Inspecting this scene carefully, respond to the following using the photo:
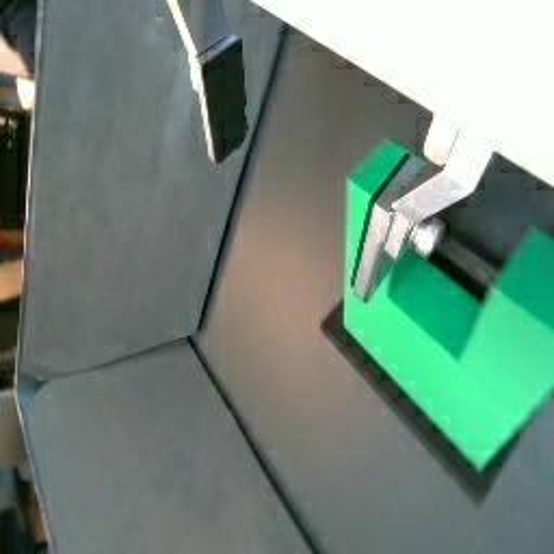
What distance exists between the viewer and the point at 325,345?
0.284 m

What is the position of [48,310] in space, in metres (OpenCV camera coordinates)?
(-0.266, 0.030, 0.400)

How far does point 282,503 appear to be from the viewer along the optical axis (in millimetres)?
314

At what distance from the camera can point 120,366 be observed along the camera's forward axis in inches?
16.40

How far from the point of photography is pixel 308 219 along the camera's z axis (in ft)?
0.956

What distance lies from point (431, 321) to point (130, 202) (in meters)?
0.300

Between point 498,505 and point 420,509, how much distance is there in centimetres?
5.0

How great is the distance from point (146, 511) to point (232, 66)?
330 millimetres

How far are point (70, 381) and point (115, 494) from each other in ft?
0.453

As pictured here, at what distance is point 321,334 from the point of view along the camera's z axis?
287mm

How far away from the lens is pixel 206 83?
0.131 m

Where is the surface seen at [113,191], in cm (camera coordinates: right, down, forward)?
(-16.3, -6.6, 34.9)

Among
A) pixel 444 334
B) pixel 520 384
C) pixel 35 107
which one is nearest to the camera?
pixel 520 384

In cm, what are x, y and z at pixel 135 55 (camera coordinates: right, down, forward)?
(-12.4, -15.2, 30.7)

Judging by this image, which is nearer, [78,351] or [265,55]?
[265,55]

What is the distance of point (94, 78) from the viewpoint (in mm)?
316

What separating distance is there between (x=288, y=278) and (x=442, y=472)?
16.2 cm

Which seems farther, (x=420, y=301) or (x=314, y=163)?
(x=314, y=163)

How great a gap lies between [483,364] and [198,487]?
0.283 meters

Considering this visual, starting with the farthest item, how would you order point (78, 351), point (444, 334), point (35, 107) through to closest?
point (78, 351) > point (35, 107) > point (444, 334)

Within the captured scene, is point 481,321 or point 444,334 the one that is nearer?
point 481,321

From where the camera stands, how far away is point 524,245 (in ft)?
0.424

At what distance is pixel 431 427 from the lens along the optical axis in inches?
7.82
